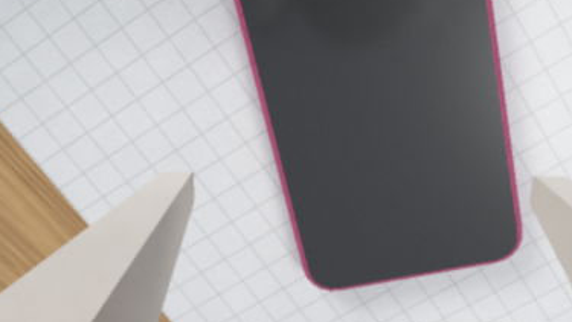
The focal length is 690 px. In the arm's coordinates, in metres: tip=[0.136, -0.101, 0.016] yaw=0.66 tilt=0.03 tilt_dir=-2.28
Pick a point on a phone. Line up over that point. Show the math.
Phone: pixel (368, 20)
Spot straight below the gripper: (354, 79)
Gap right in the picture: about 0.003 m
Gap up in the picture: about 0.018 m
Picture right, in the arm's axes = (cos(yaw), sin(yaw)) = (cos(0.66), sin(0.66)) = (0.790, 0.613)
Picture up, in the arm's axes = (-sin(yaw), cos(yaw)) = (-0.613, 0.790)
Move = gap right * picture right + gap up * picture up = 0.003 * (0.790, 0.613) + 0.018 * (-0.613, 0.790) = (-0.009, 0.016) m
Goal = tip + move = (0.136, -0.101) + (-0.009, 0.016) = (0.127, -0.085) m
Distance to move = sqrt((-0.009)^2 + 0.016^2) = 0.018 m
Already lined up (within 0.02 m)? 0.018 < 0.02, so yes
